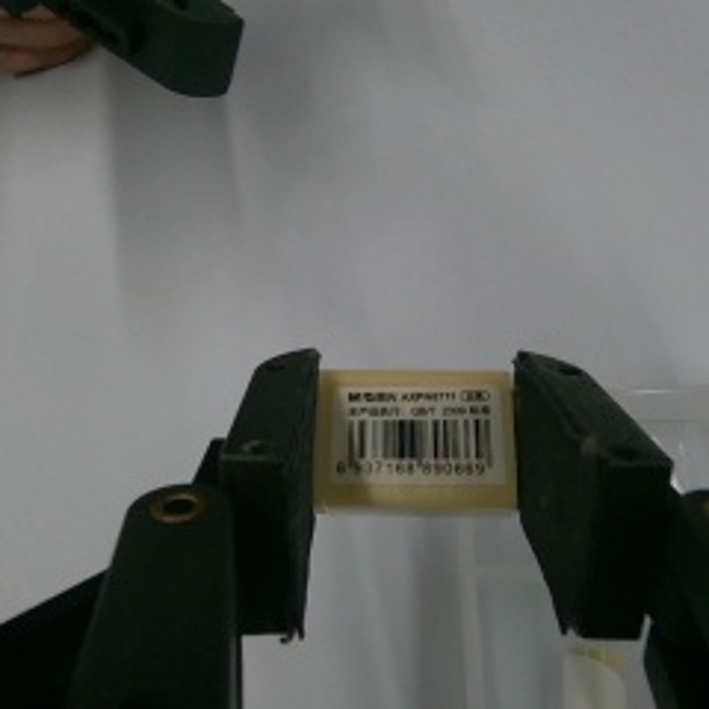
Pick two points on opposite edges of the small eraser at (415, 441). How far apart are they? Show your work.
True span ≈ 1.9 cm
Edge pixels: (414, 509), (417, 373)
Apparent span = √((417 − 414)² + (509 − 373)²) = 136 px
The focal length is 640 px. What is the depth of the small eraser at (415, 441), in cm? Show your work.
Distance from the camera = focal length × true span / apparent span = 640 × 1.9 / 136 = 8.9 cm
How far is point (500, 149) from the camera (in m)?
0.217
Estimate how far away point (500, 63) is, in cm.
23.5
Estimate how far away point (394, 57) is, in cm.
23.7
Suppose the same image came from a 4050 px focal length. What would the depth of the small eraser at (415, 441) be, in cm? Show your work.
Distance from the camera = focal length × true span / apparent span = 4050 × 1.9 / 136 = 56.6 cm
